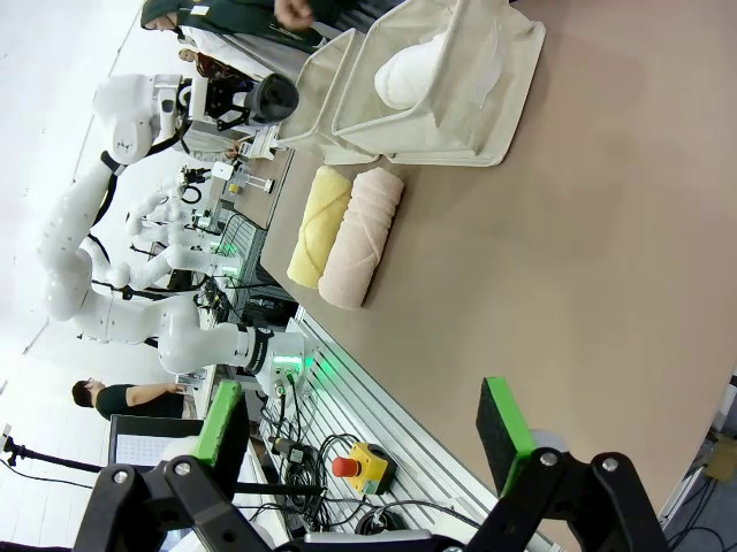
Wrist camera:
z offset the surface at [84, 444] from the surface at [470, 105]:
2.8 meters.
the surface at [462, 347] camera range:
0.5 meters.
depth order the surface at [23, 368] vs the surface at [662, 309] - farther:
The surface at [23, 368].
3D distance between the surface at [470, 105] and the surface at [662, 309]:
0.3 meters.
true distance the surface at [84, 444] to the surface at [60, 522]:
0.9 meters.
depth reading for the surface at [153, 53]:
4.5 meters.
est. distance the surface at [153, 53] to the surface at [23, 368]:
4.3 meters.
